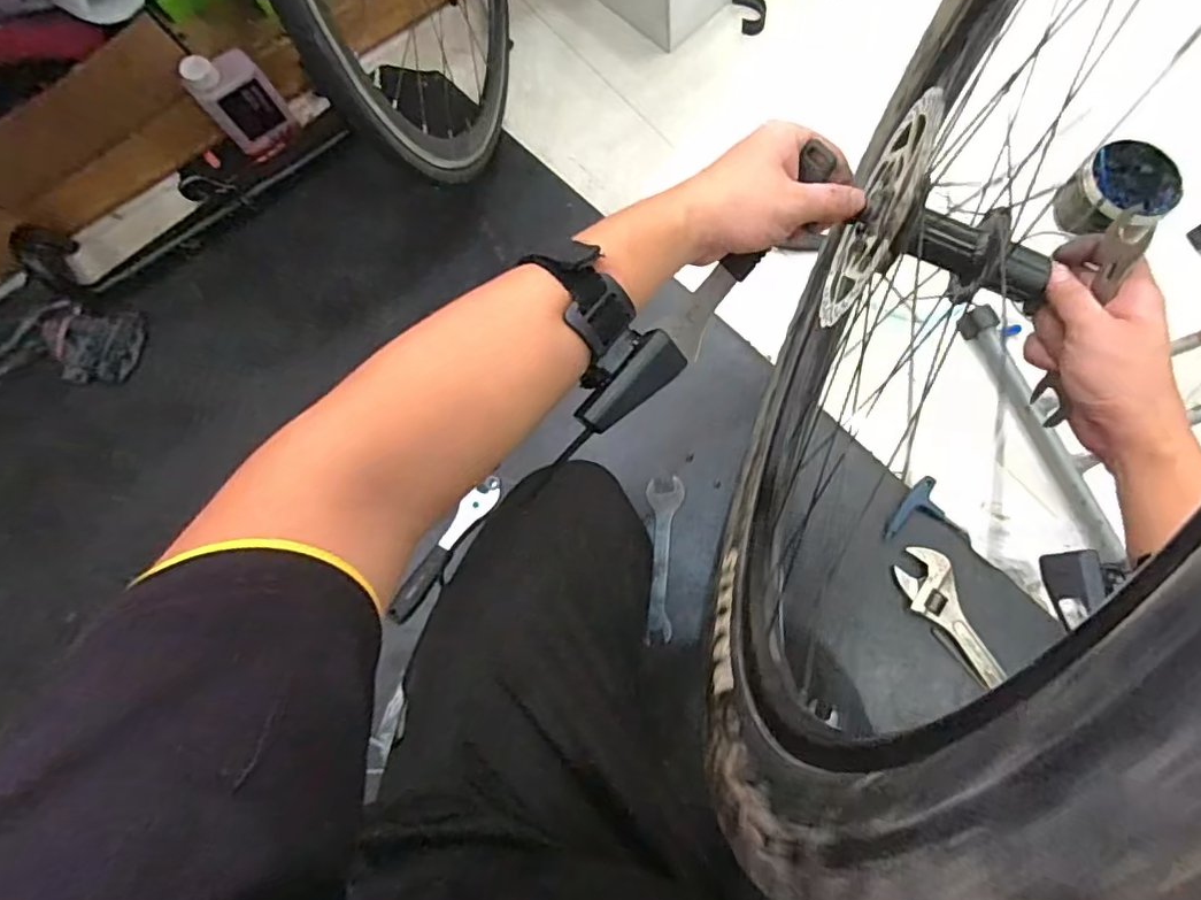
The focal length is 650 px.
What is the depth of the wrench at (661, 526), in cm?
81.6
